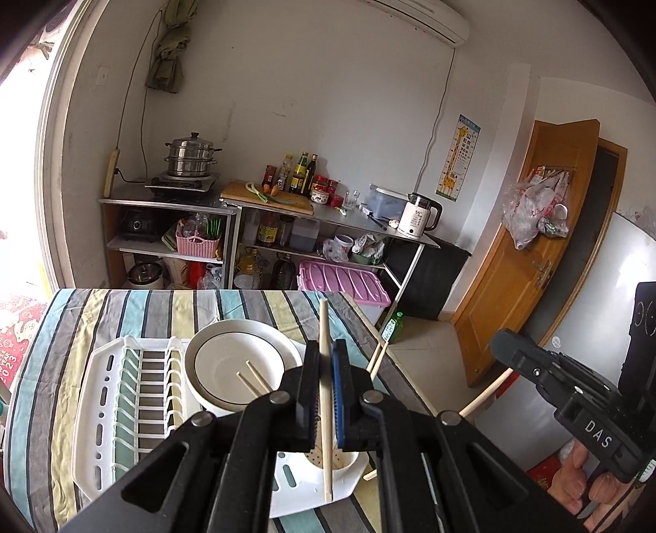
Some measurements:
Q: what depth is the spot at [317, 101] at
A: 122.8 centimeters
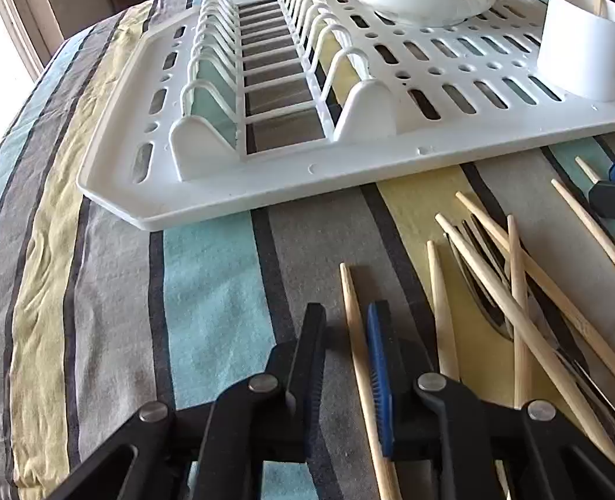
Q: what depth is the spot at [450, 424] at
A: 6.4 centimeters
